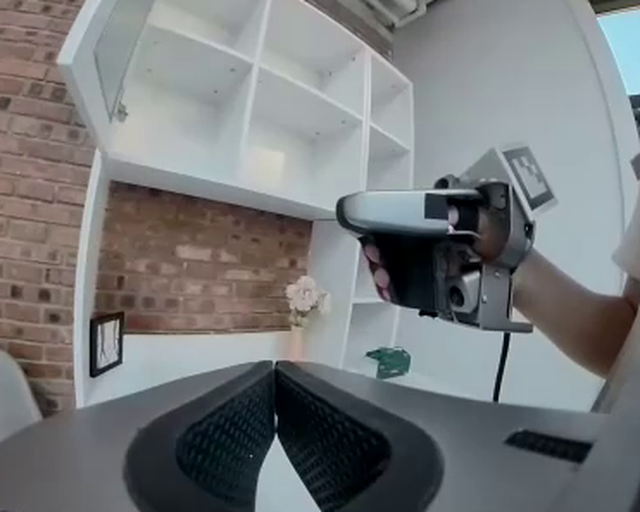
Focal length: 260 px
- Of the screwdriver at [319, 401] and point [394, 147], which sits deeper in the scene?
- Screwdriver not found.
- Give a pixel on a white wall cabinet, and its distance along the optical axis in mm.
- [280, 87], 622 millimeters
